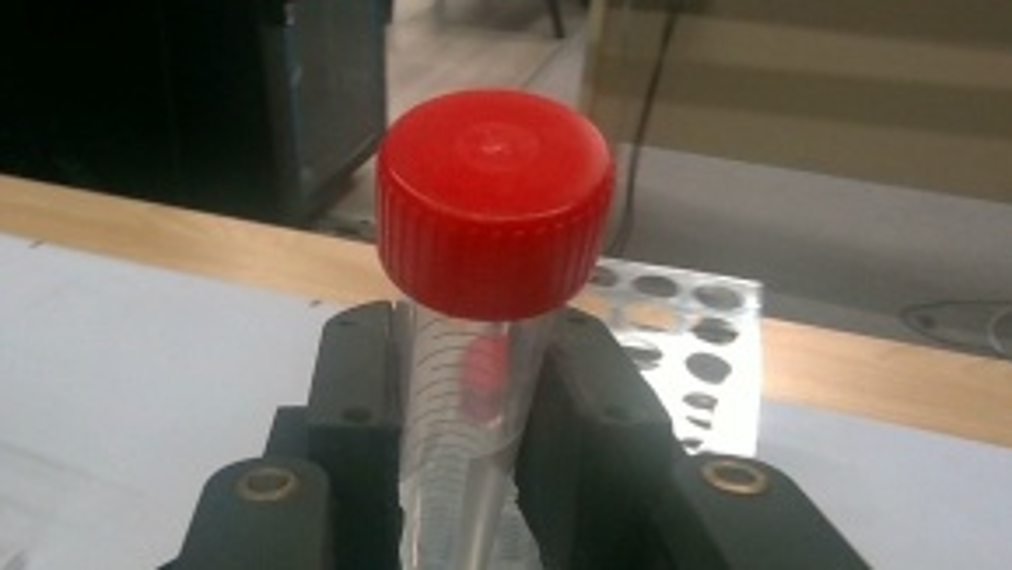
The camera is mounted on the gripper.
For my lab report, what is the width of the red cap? 0.7 inches, roughly.
